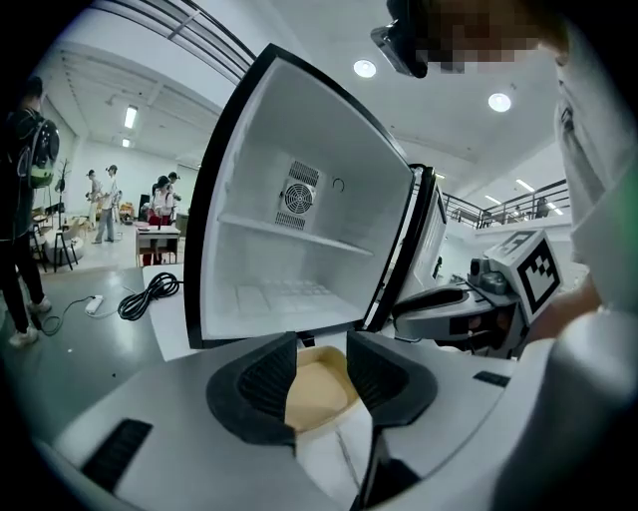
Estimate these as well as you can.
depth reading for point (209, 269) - 16.6 cm
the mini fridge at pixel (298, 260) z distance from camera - 46.9 cm
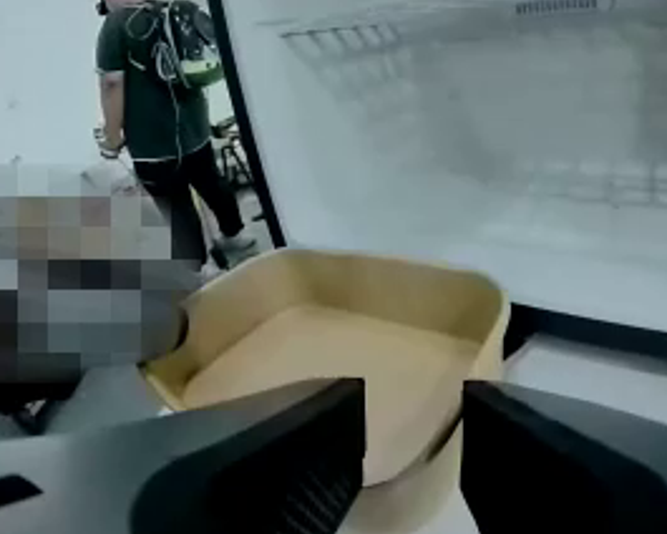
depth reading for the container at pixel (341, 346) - 19.6 cm
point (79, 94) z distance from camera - 243.3 cm
